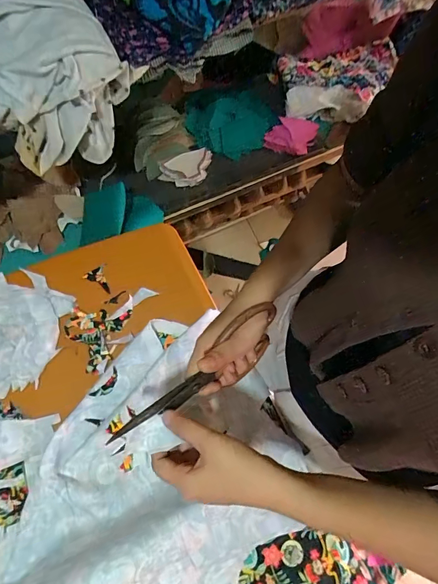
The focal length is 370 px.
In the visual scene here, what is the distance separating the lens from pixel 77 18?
0.459 metres

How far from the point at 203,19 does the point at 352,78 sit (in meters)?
0.405

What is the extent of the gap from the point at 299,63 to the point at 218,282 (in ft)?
2.349

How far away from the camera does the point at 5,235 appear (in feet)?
2.377

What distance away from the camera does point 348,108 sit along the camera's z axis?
79.6 centimetres

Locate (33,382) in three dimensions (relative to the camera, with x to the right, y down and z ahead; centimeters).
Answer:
(-26.9, 13.1, 54.2)

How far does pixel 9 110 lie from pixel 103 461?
1.556 feet

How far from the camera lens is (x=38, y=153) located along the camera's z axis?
532 mm

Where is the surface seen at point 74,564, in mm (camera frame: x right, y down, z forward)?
(-162, 306, 419)

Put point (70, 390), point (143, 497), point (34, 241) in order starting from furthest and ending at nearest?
point (34, 241) > point (70, 390) > point (143, 497)

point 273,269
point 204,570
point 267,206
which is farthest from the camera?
point 267,206

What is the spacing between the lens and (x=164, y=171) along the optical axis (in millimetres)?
752

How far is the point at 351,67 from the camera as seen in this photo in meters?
0.810

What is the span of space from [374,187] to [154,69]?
1.253 feet

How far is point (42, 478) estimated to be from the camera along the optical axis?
0.471 m

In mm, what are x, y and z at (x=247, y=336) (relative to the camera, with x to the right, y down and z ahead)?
(27, 42, 356)

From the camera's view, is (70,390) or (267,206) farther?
(267,206)

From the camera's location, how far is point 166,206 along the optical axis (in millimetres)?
743

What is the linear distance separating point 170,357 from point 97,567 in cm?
25.0

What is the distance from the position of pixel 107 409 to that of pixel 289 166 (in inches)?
23.57

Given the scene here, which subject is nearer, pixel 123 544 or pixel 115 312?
pixel 123 544

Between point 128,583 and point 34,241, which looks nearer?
point 128,583

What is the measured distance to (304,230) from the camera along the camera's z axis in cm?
40.2
